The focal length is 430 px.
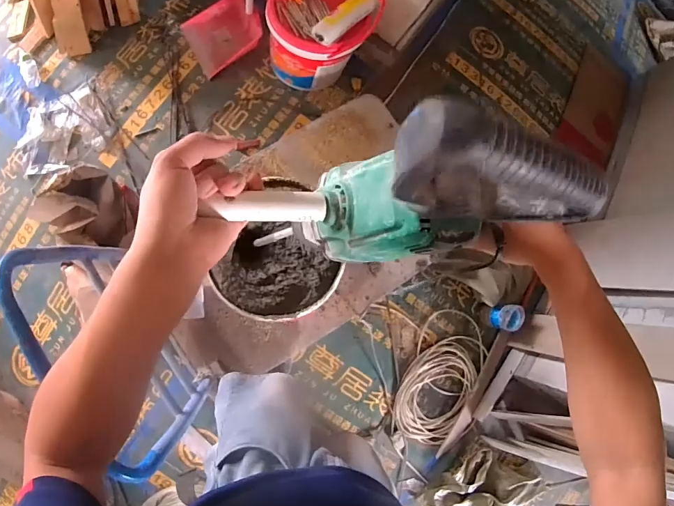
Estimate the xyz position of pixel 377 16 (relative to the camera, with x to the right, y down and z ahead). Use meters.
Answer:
(0.127, -0.665, 1.079)

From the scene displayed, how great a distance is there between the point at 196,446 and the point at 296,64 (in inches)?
51.76

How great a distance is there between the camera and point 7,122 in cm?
121.1

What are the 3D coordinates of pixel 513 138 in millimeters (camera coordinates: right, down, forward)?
(87, -55, 191)

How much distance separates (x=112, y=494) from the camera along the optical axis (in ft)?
3.989

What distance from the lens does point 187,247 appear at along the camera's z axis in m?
0.295

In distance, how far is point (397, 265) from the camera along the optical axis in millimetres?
1322

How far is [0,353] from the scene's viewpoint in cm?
124.4

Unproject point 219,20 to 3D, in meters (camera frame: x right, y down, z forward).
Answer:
(-0.420, -0.857, 1.371)

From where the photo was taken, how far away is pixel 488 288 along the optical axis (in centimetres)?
138.0

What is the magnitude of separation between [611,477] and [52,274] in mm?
1654

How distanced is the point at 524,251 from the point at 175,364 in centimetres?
87.5

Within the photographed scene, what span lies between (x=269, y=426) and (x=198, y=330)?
2.054ft

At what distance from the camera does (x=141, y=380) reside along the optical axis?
0.303 m

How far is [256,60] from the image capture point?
141.2cm

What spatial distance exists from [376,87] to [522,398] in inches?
54.53

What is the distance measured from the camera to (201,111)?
4.578 ft
